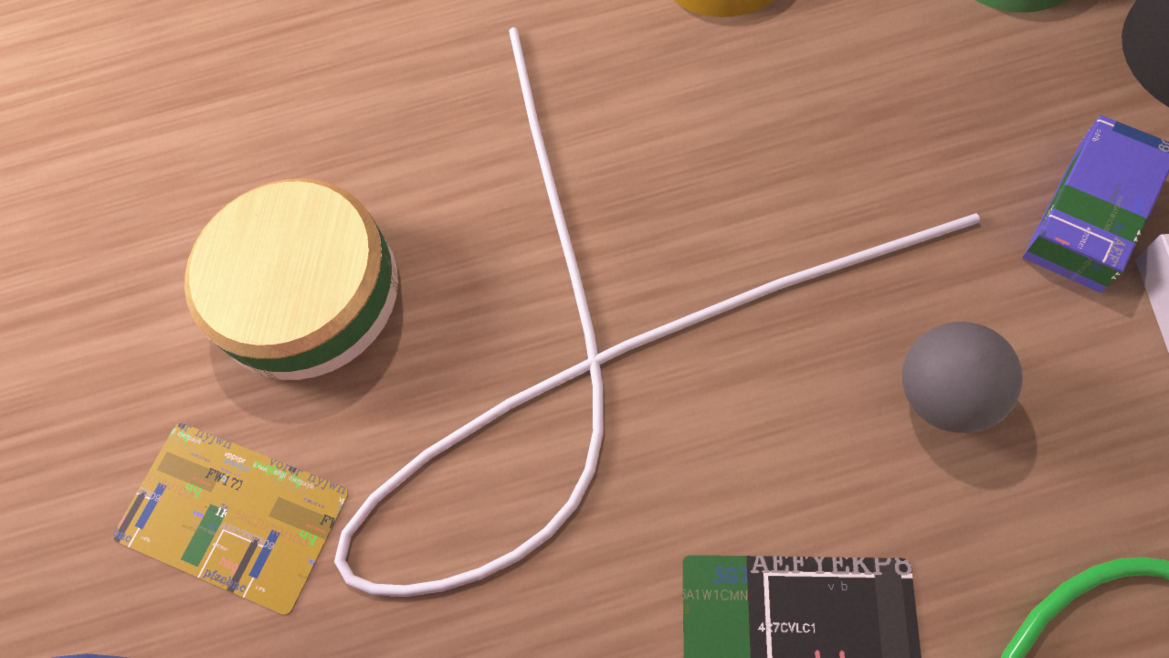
How far from the camera would you say the box at (1100, 205) is?
Answer: 371mm
How far from the camera would you say the ball at (962, 377) is?
Answer: 329mm
How far from the camera would you say the can at (292, 280) is?
Answer: 377mm
How far from the camera would you say the spot at (405, 589) is?
Answer: 353mm
